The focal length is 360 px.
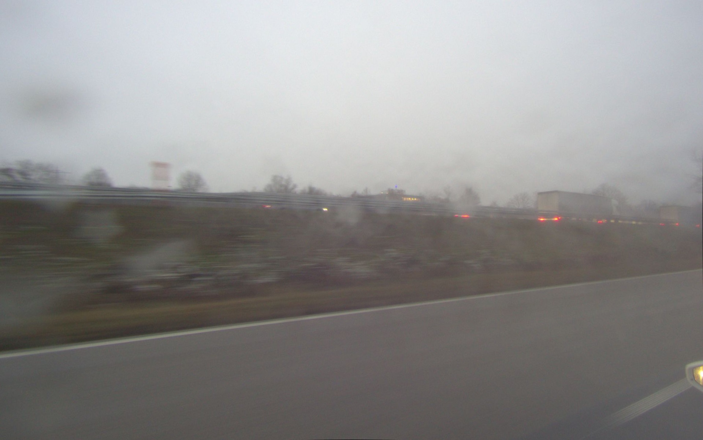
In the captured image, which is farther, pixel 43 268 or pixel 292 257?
pixel 292 257

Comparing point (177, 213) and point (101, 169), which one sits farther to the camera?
point (101, 169)

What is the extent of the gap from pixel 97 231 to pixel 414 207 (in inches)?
688

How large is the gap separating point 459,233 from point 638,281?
13.2 metres

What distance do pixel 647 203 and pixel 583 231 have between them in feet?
157

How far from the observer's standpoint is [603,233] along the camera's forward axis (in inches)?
1290

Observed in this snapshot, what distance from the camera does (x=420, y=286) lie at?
8.42 m

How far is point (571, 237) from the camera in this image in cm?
2958

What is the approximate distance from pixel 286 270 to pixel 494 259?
1314 centimetres

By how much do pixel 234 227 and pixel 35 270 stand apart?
6772mm

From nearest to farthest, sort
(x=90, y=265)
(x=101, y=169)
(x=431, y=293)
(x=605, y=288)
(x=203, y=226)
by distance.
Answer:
1. (x=431, y=293)
2. (x=605, y=288)
3. (x=90, y=265)
4. (x=203, y=226)
5. (x=101, y=169)

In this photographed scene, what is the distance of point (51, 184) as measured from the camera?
51.8 feet

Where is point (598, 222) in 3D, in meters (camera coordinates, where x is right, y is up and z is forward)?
(23.34, 0.00, 34.44)

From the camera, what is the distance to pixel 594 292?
8002 millimetres

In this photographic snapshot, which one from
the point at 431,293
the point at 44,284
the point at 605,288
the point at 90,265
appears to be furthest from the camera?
the point at 90,265

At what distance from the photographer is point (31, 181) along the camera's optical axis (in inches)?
609

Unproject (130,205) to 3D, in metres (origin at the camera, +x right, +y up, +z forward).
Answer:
(-9.42, 0.71, 15.15)

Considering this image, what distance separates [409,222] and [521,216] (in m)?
12.4

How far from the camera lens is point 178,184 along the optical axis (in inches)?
720

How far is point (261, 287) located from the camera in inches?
419

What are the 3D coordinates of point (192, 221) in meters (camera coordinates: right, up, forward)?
(-6.92, 0.04, 15.45)

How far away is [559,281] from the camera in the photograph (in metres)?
9.57
